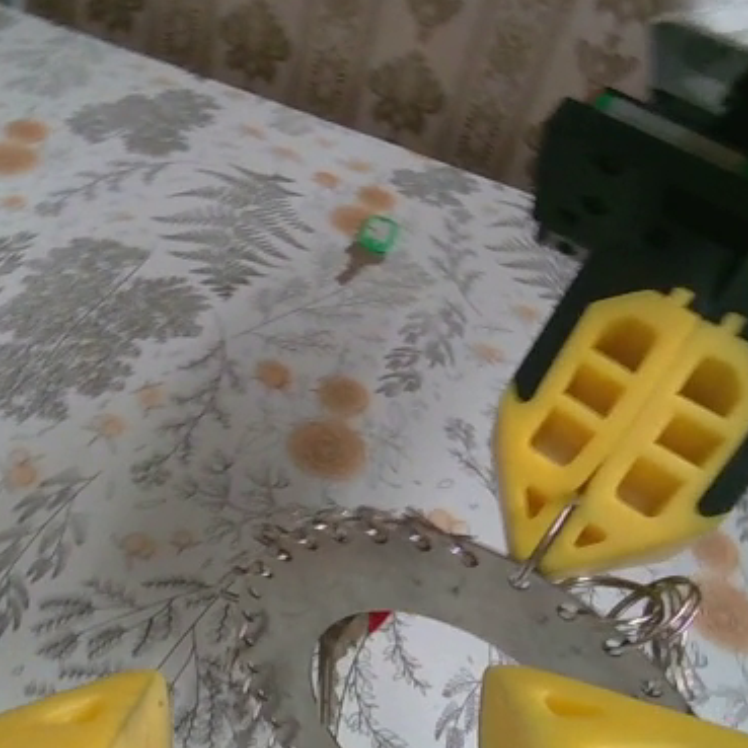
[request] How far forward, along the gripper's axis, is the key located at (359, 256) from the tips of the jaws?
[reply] 443 millimeters.
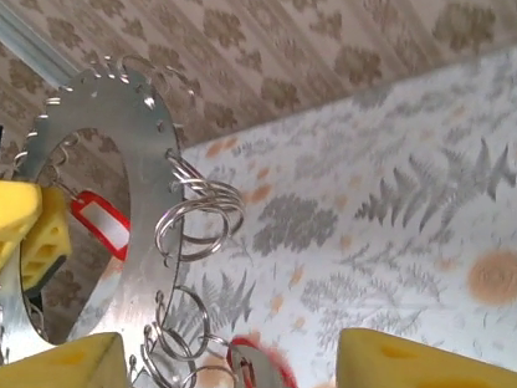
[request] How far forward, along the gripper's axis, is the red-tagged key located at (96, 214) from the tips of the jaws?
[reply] 147 millimeters.
